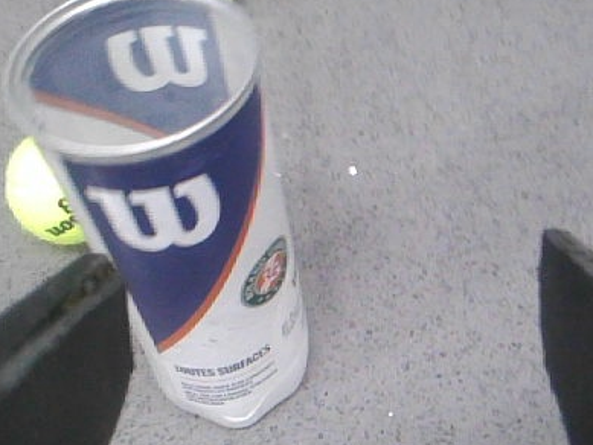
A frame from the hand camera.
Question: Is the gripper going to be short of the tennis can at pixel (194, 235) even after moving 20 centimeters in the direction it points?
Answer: no

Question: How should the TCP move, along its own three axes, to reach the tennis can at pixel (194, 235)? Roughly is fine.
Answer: left 4 centimeters, down 4 centimeters, forward 11 centimeters

